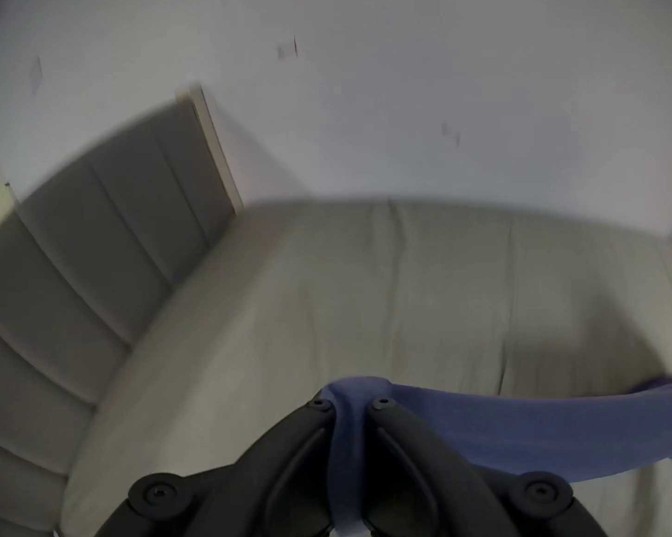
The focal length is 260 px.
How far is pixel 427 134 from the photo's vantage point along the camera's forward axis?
49.3 centimetres

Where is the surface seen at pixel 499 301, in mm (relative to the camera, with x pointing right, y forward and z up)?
(244, 344, -47)

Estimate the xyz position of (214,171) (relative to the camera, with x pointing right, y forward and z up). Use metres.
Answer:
(-0.320, 0.624, 0.256)

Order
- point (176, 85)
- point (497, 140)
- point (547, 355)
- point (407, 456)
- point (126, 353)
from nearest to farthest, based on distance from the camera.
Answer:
point (407, 456)
point (547, 355)
point (126, 353)
point (497, 140)
point (176, 85)

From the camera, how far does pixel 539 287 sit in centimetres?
34.6

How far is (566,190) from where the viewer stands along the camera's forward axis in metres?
0.45

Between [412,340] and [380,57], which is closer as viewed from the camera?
[412,340]

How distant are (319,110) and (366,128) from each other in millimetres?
112

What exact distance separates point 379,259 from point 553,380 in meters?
0.33

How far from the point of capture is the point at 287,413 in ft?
0.91

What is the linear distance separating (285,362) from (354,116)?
49.6 cm

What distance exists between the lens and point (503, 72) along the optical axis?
1.136 feet

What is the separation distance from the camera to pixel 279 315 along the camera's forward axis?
1.288 ft

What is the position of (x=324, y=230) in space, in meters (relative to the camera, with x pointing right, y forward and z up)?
(-0.025, 0.542, 0.079)

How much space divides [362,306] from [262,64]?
21.75 inches

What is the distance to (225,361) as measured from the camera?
34.5 centimetres

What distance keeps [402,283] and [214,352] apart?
31.0cm

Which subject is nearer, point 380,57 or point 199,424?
point 199,424

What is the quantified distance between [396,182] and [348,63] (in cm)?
29.4

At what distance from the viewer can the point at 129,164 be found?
15.14 inches

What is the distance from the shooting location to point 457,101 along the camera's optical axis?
423mm

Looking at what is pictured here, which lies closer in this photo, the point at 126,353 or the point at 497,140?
the point at 126,353

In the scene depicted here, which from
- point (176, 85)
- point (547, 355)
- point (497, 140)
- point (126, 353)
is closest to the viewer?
point (547, 355)
